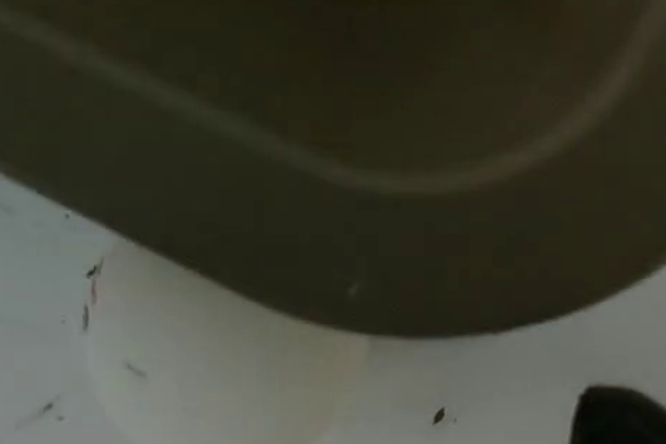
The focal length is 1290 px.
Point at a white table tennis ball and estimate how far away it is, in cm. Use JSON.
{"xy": [224, 377], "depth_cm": 20.8}
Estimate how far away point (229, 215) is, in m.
0.115
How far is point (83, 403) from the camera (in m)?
0.213
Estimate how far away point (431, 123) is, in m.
0.135
